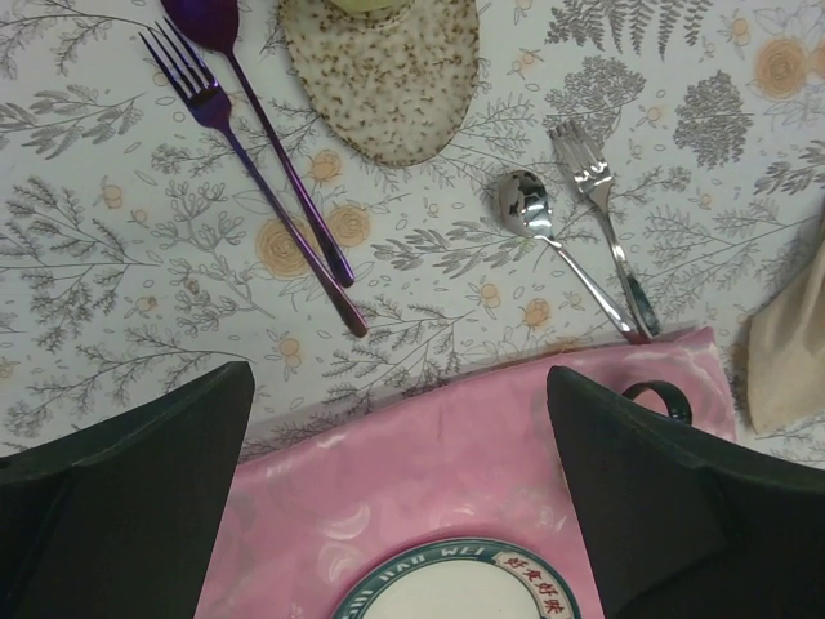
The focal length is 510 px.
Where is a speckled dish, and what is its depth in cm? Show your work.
Position in the image: (388, 76)
Endpoints: (303, 83), (476, 83)
Apparent size = 476 − 303 = 173 px
True size ≈ 10.6 cm
Distance from the camera = focal length × true size ÷ apparent size = 510 × 10.6 ÷ 173 = 31.2 cm
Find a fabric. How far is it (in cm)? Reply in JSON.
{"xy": [459, 461], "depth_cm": 34.8}
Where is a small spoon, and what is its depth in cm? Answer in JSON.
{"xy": [525, 206], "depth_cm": 31.9}
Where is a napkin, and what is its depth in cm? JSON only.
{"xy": [786, 357], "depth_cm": 38.8}
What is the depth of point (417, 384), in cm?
35.0
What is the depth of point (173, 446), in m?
0.100
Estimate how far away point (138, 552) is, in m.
0.087
